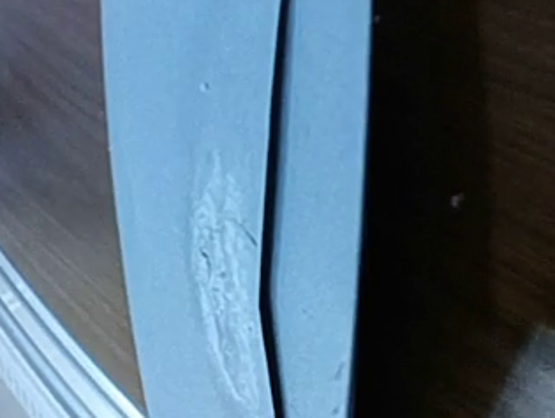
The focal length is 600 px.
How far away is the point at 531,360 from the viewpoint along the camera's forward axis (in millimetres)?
109

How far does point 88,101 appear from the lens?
0.20 m

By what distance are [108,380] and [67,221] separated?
0.07m

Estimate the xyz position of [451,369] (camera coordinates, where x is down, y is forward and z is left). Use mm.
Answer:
(35, 123, -37)

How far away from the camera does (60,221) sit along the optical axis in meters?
0.24

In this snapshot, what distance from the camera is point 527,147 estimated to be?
9.8cm

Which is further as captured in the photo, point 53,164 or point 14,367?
point 14,367

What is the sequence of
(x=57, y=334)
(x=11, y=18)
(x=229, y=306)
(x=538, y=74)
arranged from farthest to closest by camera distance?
1. (x=57, y=334)
2. (x=11, y=18)
3. (x=229, y=306)
4. (x=538, y=74)

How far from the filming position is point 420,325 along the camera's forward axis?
12.6cm

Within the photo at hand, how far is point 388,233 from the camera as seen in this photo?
12.5cm

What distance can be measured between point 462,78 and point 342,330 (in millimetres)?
54

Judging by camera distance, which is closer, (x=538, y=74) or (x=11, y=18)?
(x=538, y=74)

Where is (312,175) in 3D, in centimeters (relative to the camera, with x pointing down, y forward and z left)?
(-0.6, 11.4, -0.7)

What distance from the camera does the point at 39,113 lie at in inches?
8.90

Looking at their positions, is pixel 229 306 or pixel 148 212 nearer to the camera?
pixel 229 306

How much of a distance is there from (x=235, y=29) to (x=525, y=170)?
0.07 m

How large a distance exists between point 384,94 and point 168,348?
0.379 feet

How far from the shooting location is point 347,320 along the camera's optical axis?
0.12 metres

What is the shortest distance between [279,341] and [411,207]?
0.146 feet

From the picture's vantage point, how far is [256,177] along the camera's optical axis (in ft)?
0.42

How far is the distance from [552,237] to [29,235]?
24.0 cm

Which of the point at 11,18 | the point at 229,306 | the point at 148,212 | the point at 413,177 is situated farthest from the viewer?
the point at 11,18

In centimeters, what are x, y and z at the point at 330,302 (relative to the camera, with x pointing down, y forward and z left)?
(1.9, 11.8, -1.0)
